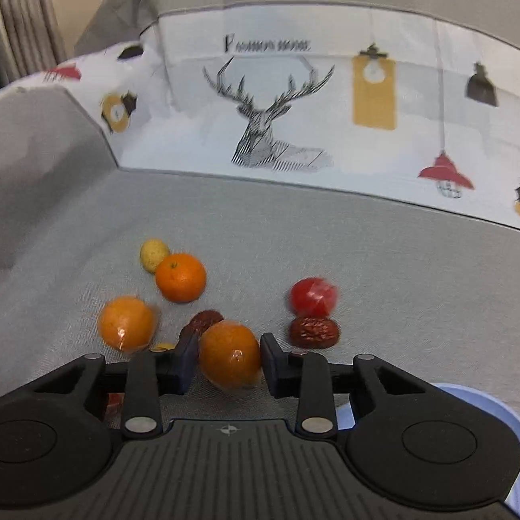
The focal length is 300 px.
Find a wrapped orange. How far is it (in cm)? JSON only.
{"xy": [229, 356], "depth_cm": 13.2}
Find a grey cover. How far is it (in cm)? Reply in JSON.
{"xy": [373, 256], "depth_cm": 23.2}
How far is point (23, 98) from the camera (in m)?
0.260
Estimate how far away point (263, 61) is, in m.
0.358
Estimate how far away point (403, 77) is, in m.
0.291
